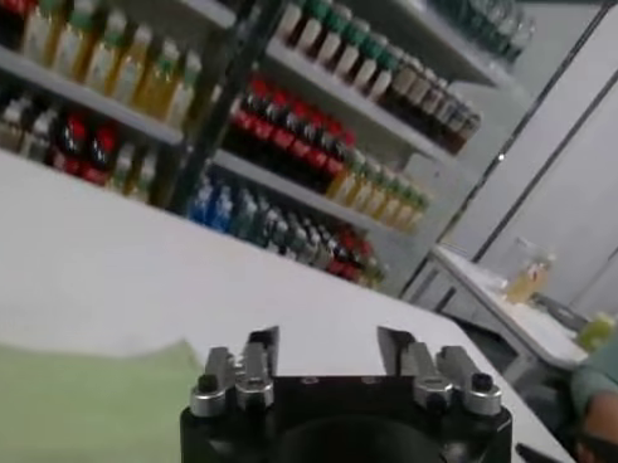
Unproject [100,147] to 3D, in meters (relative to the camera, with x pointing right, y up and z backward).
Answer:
(-0.589, 0.235, -1.165)

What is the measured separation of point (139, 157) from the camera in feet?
4.277

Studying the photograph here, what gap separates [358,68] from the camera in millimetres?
1339

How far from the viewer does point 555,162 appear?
257.6cm

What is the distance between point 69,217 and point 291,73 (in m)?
1.200

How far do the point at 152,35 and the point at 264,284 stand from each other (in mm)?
964

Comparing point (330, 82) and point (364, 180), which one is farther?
point (364, 180)

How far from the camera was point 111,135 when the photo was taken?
122.7cm

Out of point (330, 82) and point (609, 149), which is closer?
point (330, 82)

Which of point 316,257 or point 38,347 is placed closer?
point 38,347

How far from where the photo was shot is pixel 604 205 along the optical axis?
2.859 metres

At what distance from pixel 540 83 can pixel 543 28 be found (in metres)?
0.229

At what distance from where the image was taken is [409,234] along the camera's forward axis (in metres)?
1.678

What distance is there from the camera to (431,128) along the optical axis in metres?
1.532

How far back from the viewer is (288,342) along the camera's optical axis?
470 mm

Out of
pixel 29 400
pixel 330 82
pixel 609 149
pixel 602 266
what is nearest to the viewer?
pixel 29 400

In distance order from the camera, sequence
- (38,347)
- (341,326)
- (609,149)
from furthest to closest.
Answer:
(609,149) → (341,326) → (38,347)

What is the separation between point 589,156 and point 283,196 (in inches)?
84.21

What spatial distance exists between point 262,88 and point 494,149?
866 millimetres

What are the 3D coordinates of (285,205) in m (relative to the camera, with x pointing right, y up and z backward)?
(-0.096, 0.102, -1.665)

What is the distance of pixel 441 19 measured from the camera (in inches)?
52.42

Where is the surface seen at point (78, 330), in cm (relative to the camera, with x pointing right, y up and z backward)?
(-18.2, -7.8, -32.4)

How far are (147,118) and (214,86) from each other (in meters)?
0.214
